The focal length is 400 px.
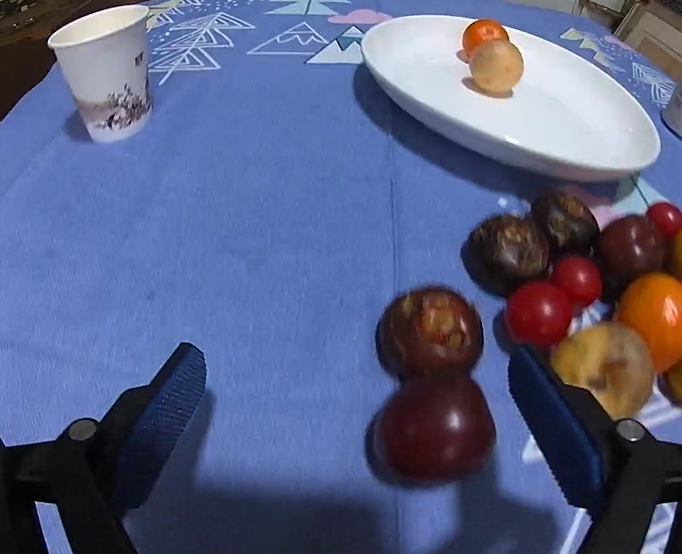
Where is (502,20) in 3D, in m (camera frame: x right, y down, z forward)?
(0.224, -0.354, 0.435)

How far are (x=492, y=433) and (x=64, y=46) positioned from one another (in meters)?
0.288

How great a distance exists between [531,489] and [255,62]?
36.2cm

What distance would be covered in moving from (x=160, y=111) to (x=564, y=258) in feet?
0.938

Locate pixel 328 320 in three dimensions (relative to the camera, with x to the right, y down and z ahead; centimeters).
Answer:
(-0.5, 1.9, 16.7)

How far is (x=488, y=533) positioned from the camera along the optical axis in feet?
0.378

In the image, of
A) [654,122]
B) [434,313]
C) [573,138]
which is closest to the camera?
[434,313]

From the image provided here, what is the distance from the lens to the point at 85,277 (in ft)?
0.552

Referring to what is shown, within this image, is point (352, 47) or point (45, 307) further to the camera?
point (352, 47)

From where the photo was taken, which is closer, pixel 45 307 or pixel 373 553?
pixel 373 553

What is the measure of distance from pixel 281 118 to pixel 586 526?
288 millimetres

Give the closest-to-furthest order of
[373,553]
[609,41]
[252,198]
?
[373,553] < [252,198] < [609,41]

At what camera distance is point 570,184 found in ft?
0.753

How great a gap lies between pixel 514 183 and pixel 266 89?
195mm

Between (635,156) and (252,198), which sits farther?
(635,156)

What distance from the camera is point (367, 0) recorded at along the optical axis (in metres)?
0.422

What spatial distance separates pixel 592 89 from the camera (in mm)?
298

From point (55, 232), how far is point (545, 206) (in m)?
0.270

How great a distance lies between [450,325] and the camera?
0.146m

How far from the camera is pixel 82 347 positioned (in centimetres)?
14.7

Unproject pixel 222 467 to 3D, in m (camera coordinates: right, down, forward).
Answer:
(-0.043, 0.069, 0.128)

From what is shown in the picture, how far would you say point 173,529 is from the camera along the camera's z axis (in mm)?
111

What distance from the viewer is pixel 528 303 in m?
0.150
